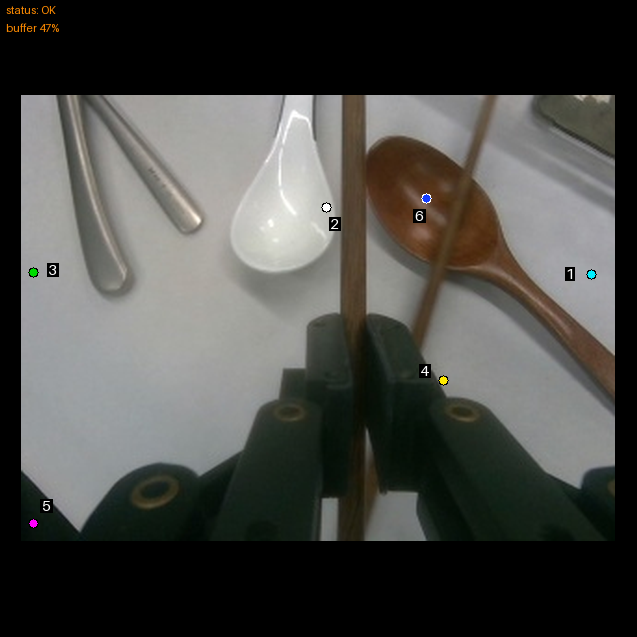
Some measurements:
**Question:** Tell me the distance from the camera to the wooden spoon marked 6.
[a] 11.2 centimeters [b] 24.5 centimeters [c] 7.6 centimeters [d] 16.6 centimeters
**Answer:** [d] 16.6 centimeters

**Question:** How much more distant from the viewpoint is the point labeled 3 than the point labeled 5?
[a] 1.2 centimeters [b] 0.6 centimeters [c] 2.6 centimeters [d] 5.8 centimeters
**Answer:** [c] 2.6 centimeters

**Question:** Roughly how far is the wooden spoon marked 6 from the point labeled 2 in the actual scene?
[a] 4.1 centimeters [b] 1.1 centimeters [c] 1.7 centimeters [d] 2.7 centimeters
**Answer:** [a] 4.1 centimeters

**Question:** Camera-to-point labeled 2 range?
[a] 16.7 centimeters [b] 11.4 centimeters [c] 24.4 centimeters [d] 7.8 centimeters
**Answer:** [a] 16.7 centimeters

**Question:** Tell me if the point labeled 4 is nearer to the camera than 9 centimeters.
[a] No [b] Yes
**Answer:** [a] No

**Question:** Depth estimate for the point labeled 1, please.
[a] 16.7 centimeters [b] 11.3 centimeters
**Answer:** [a] 16.7 centimeters

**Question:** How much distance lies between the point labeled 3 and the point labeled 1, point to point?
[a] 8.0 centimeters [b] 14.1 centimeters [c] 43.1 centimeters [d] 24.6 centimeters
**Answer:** [d] 24.6 centimeters

